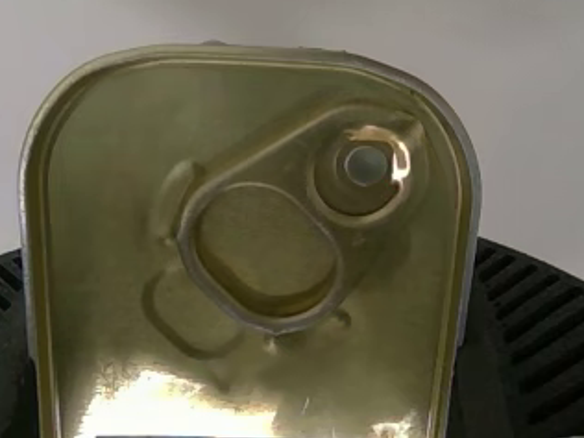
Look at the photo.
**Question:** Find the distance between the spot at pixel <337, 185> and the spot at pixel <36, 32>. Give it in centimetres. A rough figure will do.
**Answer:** In the real scene, the spot at pixel <337, 185> and the spot at pixel <36, 32> are separated by 16 centimetres, point to point.

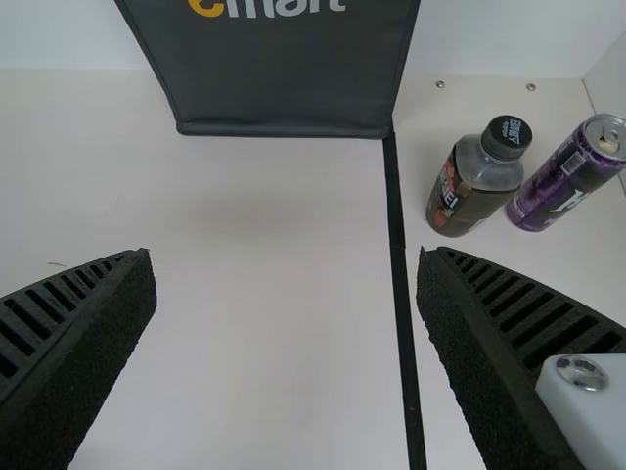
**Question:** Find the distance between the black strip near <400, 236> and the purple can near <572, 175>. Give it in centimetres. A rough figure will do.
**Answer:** In the real scene, the black strip near <400, 236> and the purple can near <572, 175> are separated by 19 centimetres, point to point.

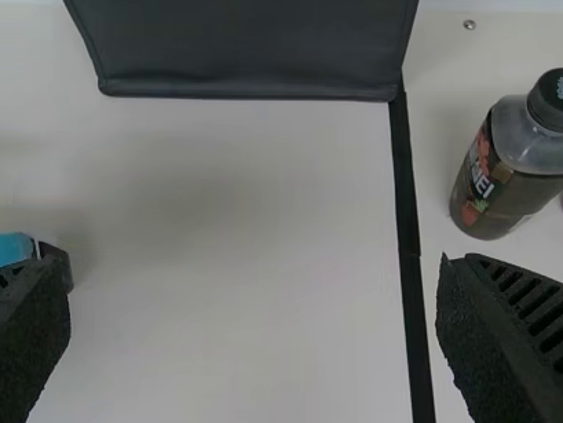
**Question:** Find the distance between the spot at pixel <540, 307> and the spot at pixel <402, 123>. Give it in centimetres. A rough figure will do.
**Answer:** In the real scene, the spot at pixel <540, 307> and the spot at pixel <402, 123> are separated by 47 centimetres, point to point.

